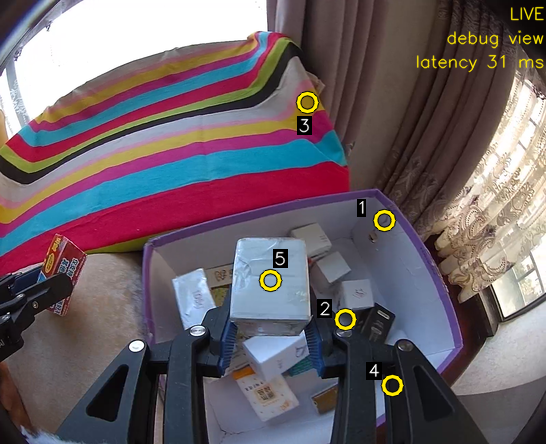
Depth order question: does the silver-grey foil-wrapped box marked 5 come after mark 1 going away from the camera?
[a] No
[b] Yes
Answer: a
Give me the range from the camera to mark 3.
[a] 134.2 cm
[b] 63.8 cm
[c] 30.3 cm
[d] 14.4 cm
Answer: c
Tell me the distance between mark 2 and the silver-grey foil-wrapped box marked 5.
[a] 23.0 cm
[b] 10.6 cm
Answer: a
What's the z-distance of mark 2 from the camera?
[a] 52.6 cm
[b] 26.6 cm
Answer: b
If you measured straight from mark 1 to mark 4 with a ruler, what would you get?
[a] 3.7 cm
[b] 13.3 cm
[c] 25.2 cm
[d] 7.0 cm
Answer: c
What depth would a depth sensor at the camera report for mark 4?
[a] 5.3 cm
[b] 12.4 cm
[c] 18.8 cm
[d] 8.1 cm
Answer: a
